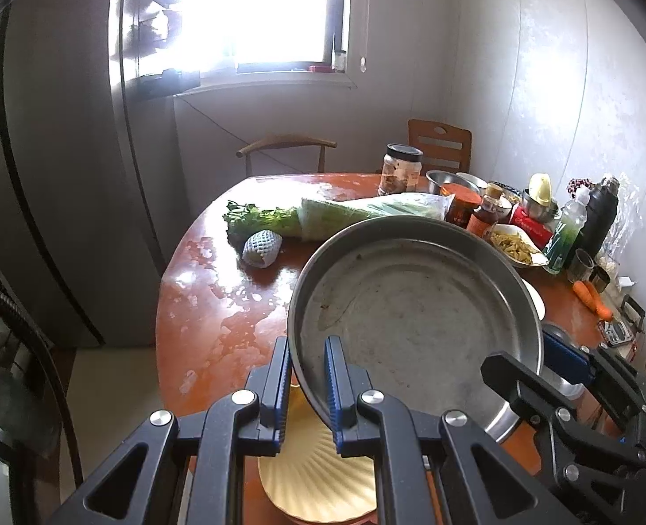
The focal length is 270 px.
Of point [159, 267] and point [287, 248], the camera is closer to point [287, 248].
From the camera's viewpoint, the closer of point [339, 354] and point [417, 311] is point [339, 354].
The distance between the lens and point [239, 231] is 451 mm.
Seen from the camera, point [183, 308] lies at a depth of 357 mm.
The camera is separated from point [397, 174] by 627 mm.
